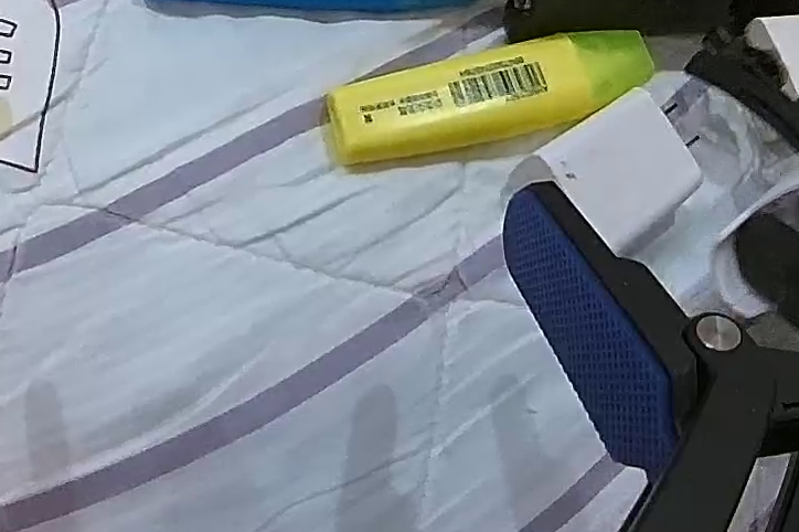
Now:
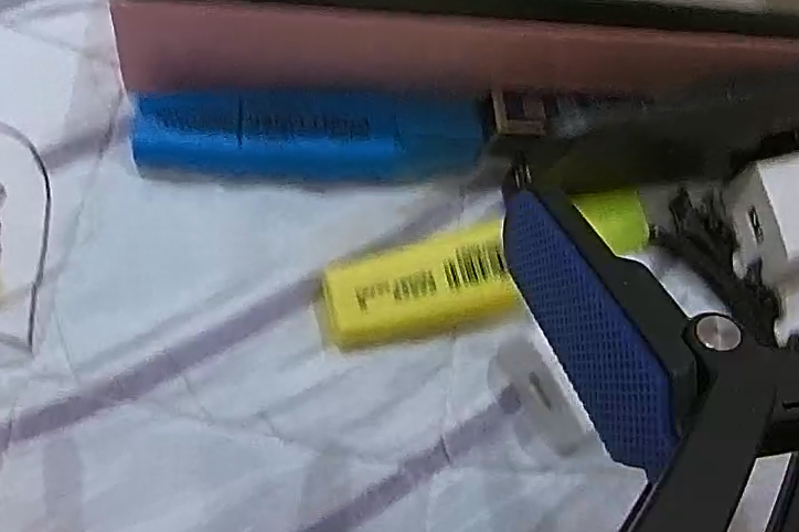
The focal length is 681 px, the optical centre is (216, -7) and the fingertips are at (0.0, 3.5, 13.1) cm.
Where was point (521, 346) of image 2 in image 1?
[532, 169]
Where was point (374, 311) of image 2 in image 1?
[380, 127]
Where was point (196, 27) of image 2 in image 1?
out of view
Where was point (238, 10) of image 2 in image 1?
out of view
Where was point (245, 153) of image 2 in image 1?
out of view
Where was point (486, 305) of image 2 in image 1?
[495, 127]
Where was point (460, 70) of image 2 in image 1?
out of view
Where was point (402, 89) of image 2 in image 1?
out of view
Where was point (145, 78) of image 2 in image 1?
out of view
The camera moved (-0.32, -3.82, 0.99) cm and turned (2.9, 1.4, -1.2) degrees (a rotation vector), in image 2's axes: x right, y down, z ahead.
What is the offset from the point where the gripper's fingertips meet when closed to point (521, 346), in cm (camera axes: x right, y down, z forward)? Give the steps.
In image 1: (532, 169)
Lens distortion: too large to triangulate
Depth ≈ 15.9 cm
Right of the camera ≈ 8.6 cm
Down from the camera ≈ 10.0 cm
Offset = (right, down, depth) - fingertips = (8.6, 10.0, 15.9) - (0.0, 3.5, 13.1) = (8.6, 6.5, 2.8) cm
Would the fingertips close on that exact spot? no
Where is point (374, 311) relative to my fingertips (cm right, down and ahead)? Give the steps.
In image 1: (380, 127)
Lens distortion: too large to triangulate
Depth ≈ 15.9 cm
Right of the camera ≈ 4.1 cm
Down from the camera ≈ 8.2 cm
Offset = (right, down, depth) - fingertips = (4.1, 8.2, 15.9) - (0.0, 3.5, 13.1) = (4.1, 4.7, 2.8) cm
Would the fingertips close on that exact spot? no
